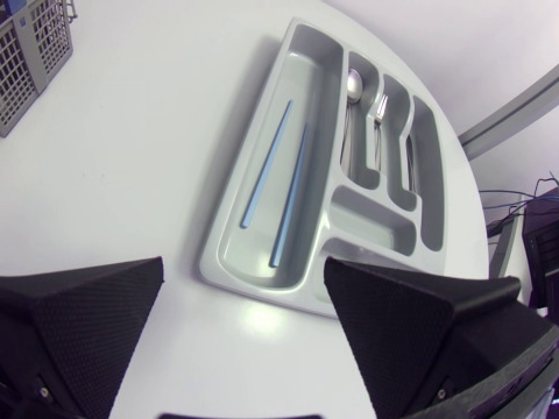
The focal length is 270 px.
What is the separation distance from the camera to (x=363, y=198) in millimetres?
262

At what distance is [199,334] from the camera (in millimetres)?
197

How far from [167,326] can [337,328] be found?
16.5 cm

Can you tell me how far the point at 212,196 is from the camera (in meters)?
0.239

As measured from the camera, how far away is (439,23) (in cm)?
46.7

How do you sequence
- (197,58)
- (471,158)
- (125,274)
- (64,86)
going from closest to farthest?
(125,274) → (64,86) → (197,58) → (471,158)

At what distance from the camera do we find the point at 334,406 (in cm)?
22.2

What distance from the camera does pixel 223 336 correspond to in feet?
0.671

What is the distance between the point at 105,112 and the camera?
0.708 feet

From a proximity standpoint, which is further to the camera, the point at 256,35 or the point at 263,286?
the point at 256,35

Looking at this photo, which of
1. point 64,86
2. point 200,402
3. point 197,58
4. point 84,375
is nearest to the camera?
point 84,375

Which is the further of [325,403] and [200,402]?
[325,403]

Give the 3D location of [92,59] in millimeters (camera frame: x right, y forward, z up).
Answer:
(-221, 223, 182)

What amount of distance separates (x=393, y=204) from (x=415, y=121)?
23.7cm

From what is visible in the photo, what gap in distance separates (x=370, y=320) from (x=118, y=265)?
0.080 m

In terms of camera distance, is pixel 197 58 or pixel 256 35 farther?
pixel 256 35

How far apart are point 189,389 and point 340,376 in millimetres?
154

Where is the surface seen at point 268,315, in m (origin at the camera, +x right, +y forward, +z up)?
(-0.008, 0.227, -0.097)

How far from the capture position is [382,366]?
0.063 metres

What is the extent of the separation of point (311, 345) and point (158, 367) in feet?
0.466

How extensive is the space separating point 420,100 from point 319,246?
0.334 metres

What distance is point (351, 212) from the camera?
11.17 inches

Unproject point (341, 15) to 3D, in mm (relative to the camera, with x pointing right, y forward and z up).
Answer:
(168, 503, 462)
